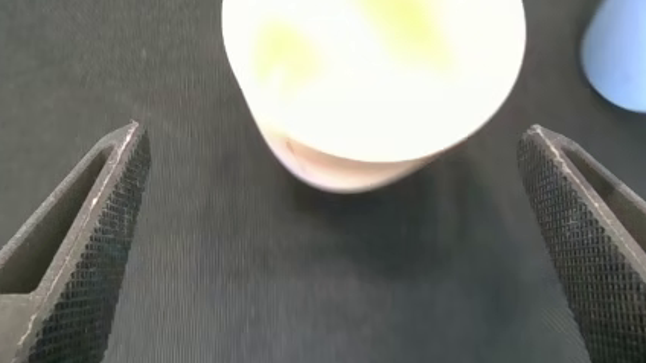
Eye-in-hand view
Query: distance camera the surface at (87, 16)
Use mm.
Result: approximately 234 mm
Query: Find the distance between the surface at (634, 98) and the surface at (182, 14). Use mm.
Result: approximately 212 mm
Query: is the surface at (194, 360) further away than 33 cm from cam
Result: no
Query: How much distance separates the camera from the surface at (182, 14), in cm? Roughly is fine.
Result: approximately 24 cm
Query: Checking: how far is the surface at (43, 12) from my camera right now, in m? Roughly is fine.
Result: approximately 0.23 m
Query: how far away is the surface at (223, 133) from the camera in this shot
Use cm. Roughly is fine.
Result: approximately 22 cm
